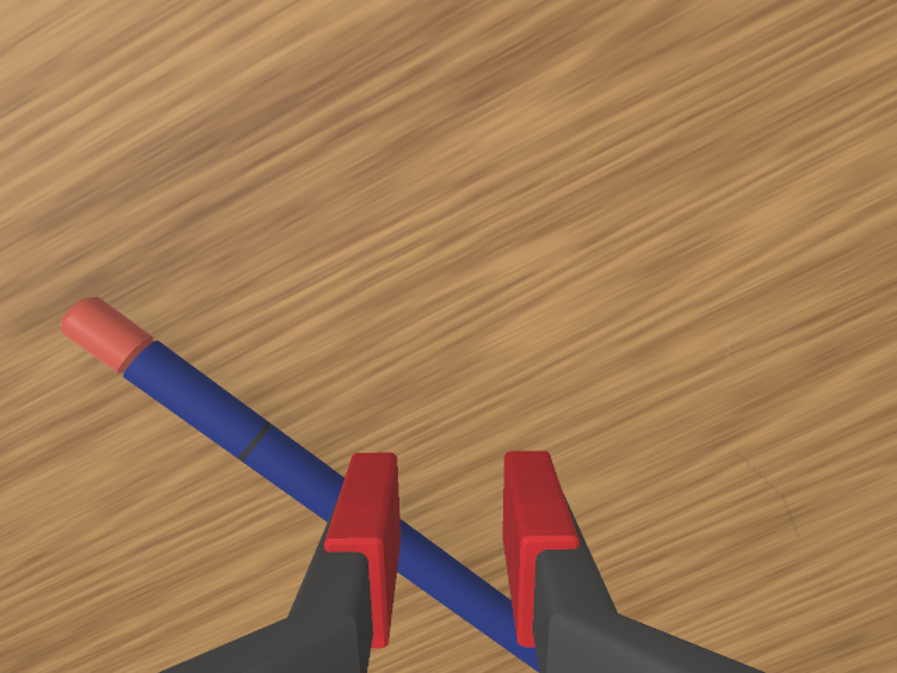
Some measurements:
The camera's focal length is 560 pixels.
The move that takes the tool tip to the pen at (278, 459), in its own frame, is 1 inch left, 0 inches up and 0 inches forward.
The Euclidean distance from the gripper fingertips to the spot at pixel (798, 589) is 3 inches.
Pointing the fingers straight at the spot at pixel (510, 300) calls for a shift of 0 inches right and 1 inch up.
In the camera picture, the jaws need to travel toward the spot at pixel (679, 52) by going up.
